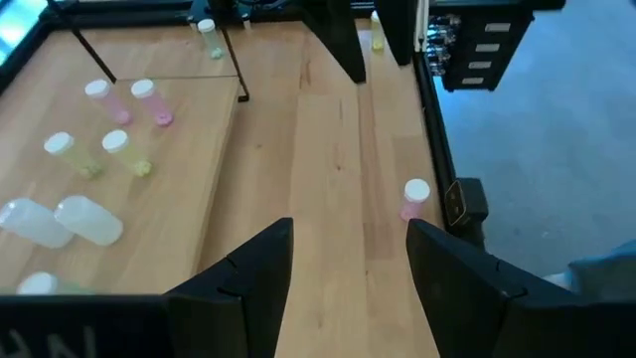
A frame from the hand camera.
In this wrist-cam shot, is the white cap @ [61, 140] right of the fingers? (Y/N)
N
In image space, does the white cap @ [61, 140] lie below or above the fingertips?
above
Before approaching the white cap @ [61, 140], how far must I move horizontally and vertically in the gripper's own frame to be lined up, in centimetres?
29.9cm to the left, 2.2cm down
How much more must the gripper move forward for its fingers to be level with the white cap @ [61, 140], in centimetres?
approx. 24.9cm
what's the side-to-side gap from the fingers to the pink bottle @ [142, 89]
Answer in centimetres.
22.9cm to the left
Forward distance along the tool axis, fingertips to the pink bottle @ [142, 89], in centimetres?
approx. 30.7cm
